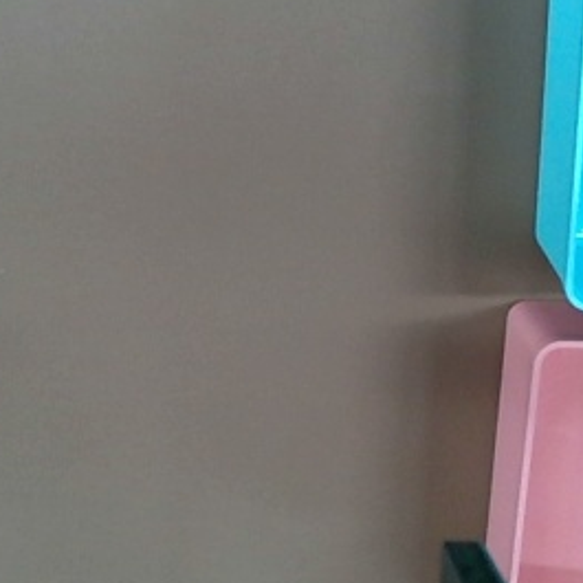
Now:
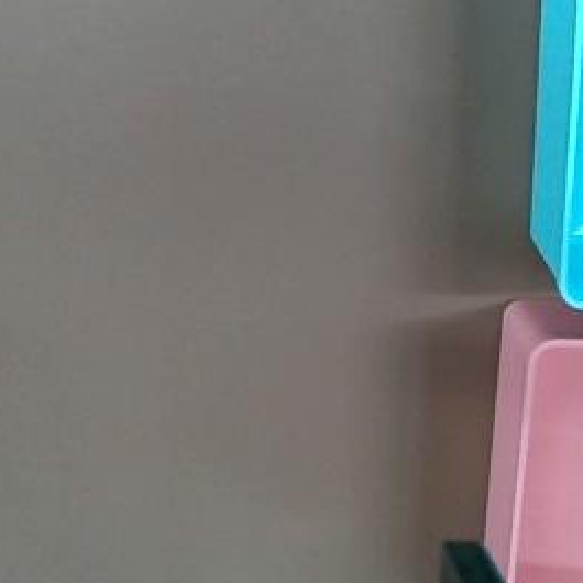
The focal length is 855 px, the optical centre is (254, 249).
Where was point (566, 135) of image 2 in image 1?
[573, 137]
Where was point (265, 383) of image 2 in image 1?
[268, 383]
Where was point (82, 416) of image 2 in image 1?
[85, 414]
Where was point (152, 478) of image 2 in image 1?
[155, 476]
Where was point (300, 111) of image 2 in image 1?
[306, 110]
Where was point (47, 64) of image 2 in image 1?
[53, 62]
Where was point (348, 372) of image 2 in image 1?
[352, 372]
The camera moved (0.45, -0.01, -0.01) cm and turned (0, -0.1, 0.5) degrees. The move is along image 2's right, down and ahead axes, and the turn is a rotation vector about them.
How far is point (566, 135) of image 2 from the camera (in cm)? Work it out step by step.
Same point in image 1: (573, 137)
Lens distortion: small
Without the rotation = (573, 137) rotated by (0, 0.1, -0.5) degrees = (574, 134)
Disparity in x = 574 - 566 = 8 px, too small to triangulate
Depth by eye: about 45.5 cm
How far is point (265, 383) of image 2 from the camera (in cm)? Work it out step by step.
Same point in image 1: (268, 383)
Lens distortion: small
Without the rotation = (268, 383) rotated by (0, 0.1, -0.5) degrees = (271, 383)
Disparity in x = 271 - 265 = 6 px, too small to triangulate
Depth by eye: about 59.7 cm
